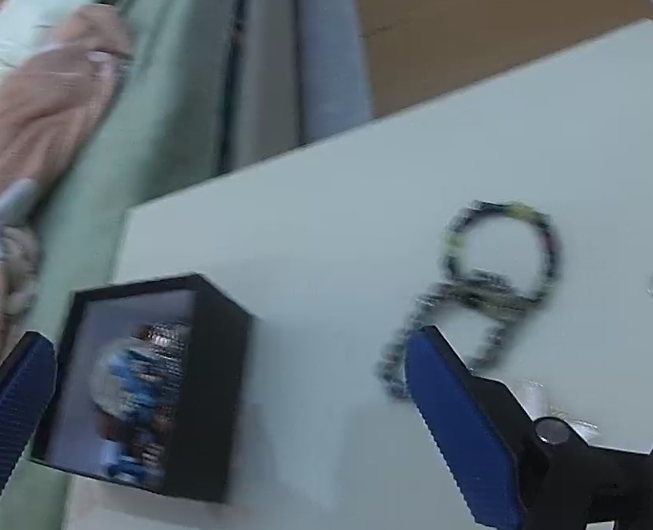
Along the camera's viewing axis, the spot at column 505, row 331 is 23 centimeters out.
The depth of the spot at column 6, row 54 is 73 centimeters.
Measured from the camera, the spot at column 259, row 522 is 23 centimeters away.
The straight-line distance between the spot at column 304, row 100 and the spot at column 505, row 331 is 97 centimeters.
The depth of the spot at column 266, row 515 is 23 centimeters.
